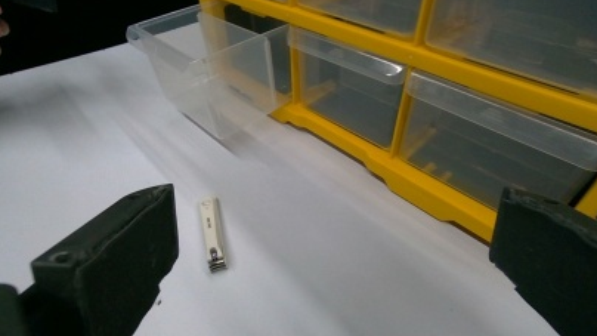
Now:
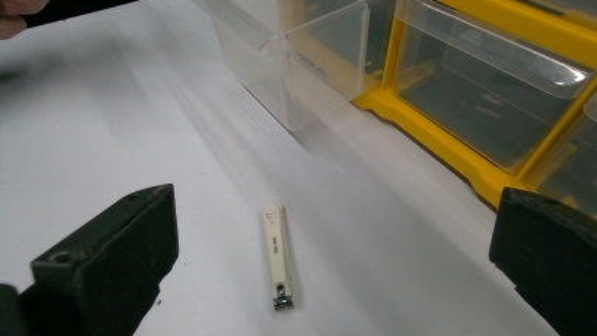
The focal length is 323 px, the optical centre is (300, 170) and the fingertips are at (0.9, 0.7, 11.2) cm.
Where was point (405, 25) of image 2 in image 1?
[298, 51]
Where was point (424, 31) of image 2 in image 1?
[310, 53]
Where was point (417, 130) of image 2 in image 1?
[323, 131]
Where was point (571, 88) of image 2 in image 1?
[396, 77]
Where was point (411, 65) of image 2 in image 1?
[315, 84]
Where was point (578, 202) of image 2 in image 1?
[437, 165]
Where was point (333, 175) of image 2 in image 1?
[258, 171]
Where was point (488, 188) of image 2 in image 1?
[376, 165]
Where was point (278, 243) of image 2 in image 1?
[211, 222]
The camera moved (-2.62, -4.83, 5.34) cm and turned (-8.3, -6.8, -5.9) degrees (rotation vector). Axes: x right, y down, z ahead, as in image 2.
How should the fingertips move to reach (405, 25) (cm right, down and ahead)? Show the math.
In image 1: (298, 51)
Lens distortion: small
With the camera's turn undone = (298, 51) rotated by (8.3, 6.8, 5.9) degrees = (353, -4)
Shift in x = 353 − 405 = -52 px
Pixels from centre = 353 − 300 = 53 px
Depth = (focal length × move right − pixels from centre × move ahead) ÷ shift = (323 × (-2.62) − 53 × 5.34) ÷ (-52) = (-846.26 − 283.02) ÷ (-52) = -1129.28 ÷ (-52) = 21.7 cm
Right of the camera = (x − centre x) × depth ÷ focal length = (405 − 300) × 21.7 ÷ 323 = 7.1 cm
Down from the camera = (y − centre y) × depth ÷ focal length = (25 − 170) × 21.7 ÷ 323 = -9.7 cm
Offset = (right, down, depth) − fingertips = (7.1, -9.7, 21.7) − (0.9, 0.7, 11.2) = (6.2, -10.4, 10.5) cm
Would closing now pinch that exact spot? no
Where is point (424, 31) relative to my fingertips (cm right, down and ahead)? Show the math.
In image 1: (310, 53)
Lens distortion: small
With the camera's turn undone = (310, 53) rotated by (8.3, 6.8, 5.9) degrees = (366, -1)
Shift in x = 366 − 424 = -58 px
Pixels from centre = 366 − 300 = 66 px
Depth = (focal length × move right − pixels from centre × move ahead) ÷ shift = (323 × (-2.62) − 66 × 5.34) ÷ (-58) = (-846.26 − 352.44) ÷ (-58) = -1198.7 ÷ (-58) = 20.7 cm
Right of the camera = (x − centre x) × depth ÷ focal length = (424 − 300) × 20.7 ÷ 323 = 7.9 cm
Down from the camera = (y − centre y) × depth ÷ focal length = (31 − 170) × 20.7 ÷ 323 = -8.9 cm
Offset = (right, down, depth) − fingertips = (7.9, -8.9, 20.7) − (0.9, 0.7, 11.2) = (7.0, -9.6, 9.5) cm
Would closing now pinch that exact spot? no
